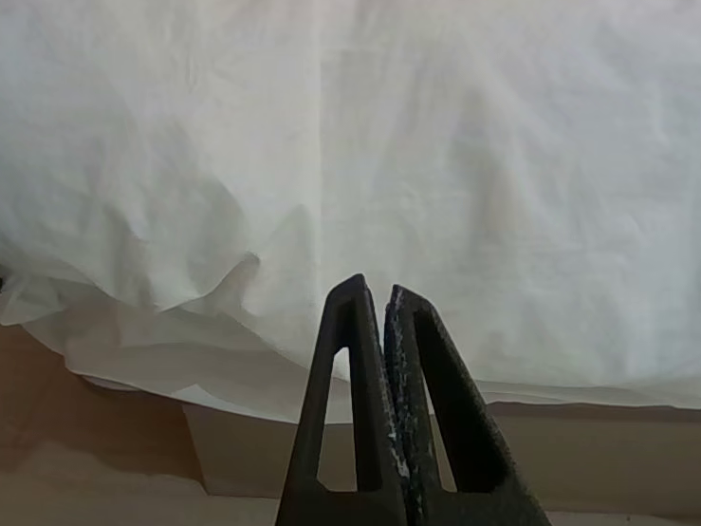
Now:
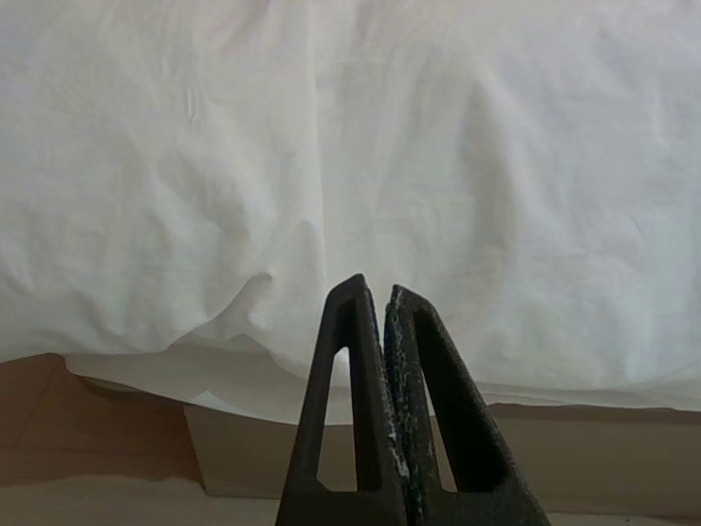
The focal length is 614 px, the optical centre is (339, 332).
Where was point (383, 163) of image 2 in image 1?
[382, 159]
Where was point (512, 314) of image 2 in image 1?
[511, 311]
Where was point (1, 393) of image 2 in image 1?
[2, 392]
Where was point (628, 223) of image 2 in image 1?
[628, 219]
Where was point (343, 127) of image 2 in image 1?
[342, 123]
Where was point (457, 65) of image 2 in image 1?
[456, 61]
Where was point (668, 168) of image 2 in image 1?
[668, 164]
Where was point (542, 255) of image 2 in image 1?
[541, 251]
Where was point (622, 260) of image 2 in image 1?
[622, 256]
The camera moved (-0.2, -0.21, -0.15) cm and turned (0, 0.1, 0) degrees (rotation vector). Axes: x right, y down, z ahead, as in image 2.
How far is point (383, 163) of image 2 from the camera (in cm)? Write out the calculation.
Match in image 1: (382, 159)
Lens distortion: small
With the camera's turn undone = (382, 159) rotated by (0, -0.1, 0) degrees = (381, 159)
Shift in y = 159 − 163 = -4 px, too small to triangulate
Estimated depth ≈ 38.6 cm
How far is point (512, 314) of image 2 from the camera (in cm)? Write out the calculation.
Match in image 1: (511, 311)
Lens distortion: small
With the camera's turn undone = (511, 311) rotated by (0, -0.1, 0) degrees = (510, 311)
Shift in y = 311 − 314 = -3 px, too small to triangulate
Estimated depth ≈ 39.1 cm
